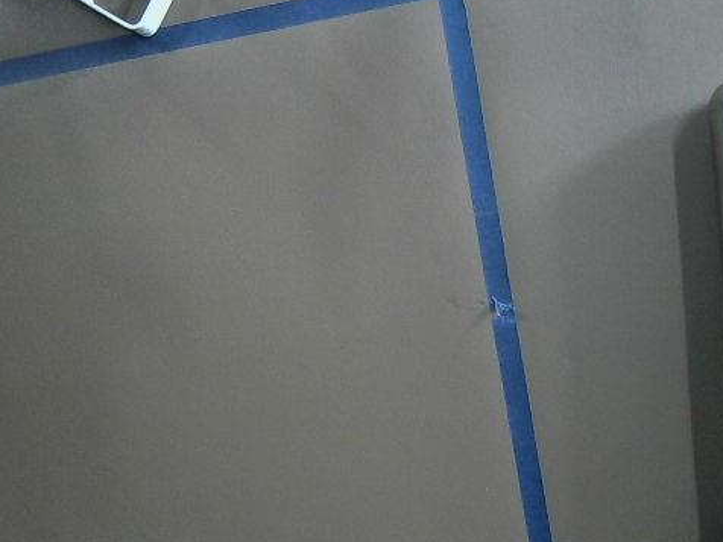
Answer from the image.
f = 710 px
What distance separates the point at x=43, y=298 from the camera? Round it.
around 31 cm
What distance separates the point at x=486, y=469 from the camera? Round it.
around 30 cm
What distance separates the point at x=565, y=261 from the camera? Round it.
around 29 cm
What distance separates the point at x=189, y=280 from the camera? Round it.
around 30 cm
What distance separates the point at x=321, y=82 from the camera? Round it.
around 29 cm
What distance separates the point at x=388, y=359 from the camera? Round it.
around 30 cm
